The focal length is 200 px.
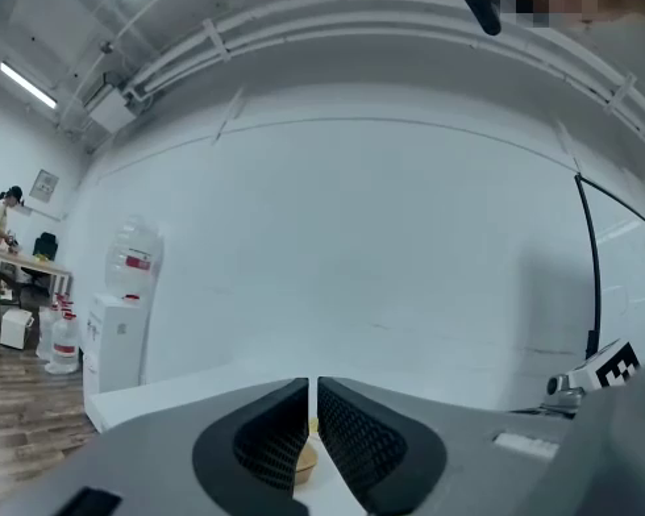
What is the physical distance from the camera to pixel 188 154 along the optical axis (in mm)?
1334

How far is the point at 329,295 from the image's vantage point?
795 mm

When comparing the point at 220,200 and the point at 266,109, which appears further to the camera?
the point at 266,109

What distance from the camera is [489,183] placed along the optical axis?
0.793 meters

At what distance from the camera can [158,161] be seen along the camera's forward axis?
1.457m

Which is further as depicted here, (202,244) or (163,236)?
(163,236)

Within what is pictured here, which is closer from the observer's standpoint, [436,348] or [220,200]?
[436,348]

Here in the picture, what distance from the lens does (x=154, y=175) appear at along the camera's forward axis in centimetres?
139.5

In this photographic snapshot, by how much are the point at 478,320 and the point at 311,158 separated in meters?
1.094

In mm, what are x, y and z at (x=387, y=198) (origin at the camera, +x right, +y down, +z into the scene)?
(293, -273, 869)

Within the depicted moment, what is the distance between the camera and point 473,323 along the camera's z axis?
648 mm

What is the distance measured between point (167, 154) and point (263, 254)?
61.17 inches

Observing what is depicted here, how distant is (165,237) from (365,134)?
1.383 m

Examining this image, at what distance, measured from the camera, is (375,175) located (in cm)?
91.6

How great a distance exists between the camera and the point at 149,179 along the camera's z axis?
1.403 meters

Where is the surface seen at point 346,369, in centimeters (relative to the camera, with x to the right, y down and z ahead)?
(9.6, 42.9, 69.7)

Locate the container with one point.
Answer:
[304,461]

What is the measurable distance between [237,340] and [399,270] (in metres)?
0.771
